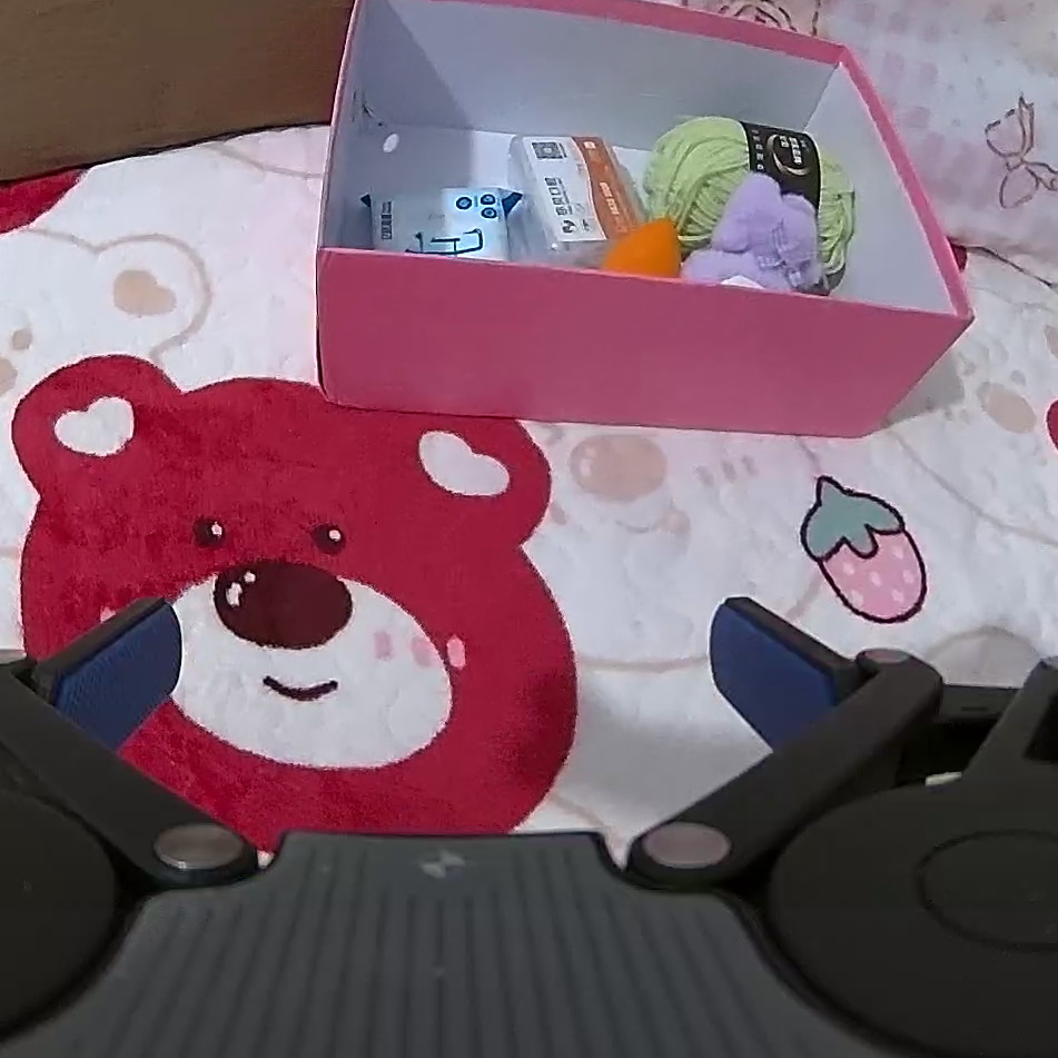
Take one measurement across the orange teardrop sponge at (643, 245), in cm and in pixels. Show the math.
Actual size ≈ 3.3 cm
Endpoints: (612, 243), (680, 248)
Size in the image = sqrt((680 - 612)^2 + (248 - 243)^2) = 68 px
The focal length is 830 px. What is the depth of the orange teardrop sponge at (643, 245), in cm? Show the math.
Depth = focal length * actual size / size in the image = 830 * 3.3 / 68 = 40.3 cm
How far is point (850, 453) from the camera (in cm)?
39.5
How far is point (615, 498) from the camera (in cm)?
37.0
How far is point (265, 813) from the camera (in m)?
0.273
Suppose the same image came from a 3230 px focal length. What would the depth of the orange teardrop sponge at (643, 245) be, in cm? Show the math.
Depth = focal length * actual size / size in the image = 3230 * 3.3 / 68 = 156.8 cm
